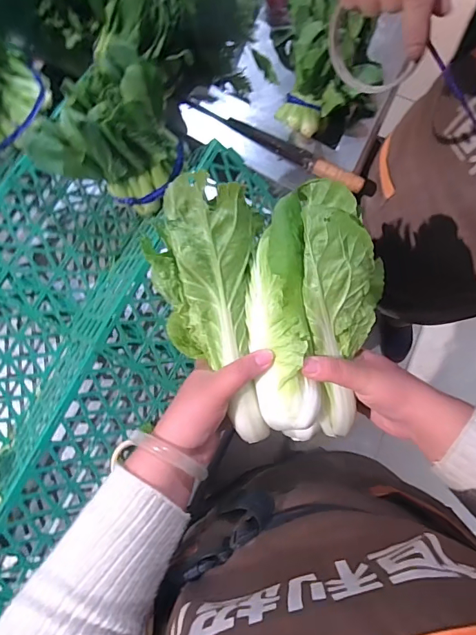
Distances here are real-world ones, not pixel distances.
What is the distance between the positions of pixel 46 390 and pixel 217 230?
44.6 cm

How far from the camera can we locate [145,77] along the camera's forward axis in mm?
553

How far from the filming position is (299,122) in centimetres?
73.6

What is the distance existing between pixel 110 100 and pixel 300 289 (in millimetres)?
384

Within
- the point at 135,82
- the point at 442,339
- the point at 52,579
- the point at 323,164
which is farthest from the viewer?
the point at 442,339

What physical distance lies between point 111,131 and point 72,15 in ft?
0.989

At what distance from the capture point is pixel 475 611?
20.0 cm

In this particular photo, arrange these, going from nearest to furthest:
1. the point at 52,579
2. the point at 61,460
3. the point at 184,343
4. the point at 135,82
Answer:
the point at 52,579 → the point at 184,343 → the point at 135,82 → the point at 61,460

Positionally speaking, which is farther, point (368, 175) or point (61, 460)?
point (368, 175)

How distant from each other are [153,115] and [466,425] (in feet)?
1.766

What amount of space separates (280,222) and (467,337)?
1.304 m

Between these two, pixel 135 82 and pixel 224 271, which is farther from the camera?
pixel 135 82

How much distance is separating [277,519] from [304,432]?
0.274 feet

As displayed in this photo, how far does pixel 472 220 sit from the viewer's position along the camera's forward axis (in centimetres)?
59.0

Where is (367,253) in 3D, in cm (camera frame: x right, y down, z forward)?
(11.6, -5.7, 37.7)

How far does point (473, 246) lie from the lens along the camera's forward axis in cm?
62.9

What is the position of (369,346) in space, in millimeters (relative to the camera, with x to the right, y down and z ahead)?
(469, 103, 1504)

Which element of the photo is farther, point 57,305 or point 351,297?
point 57,305

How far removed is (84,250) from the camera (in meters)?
0.700

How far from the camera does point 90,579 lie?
1.056ft

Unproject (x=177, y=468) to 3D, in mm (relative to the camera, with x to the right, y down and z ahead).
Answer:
(-52, 130, 364)

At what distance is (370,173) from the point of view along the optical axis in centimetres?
77.6

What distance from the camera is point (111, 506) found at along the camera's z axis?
347 millimetres
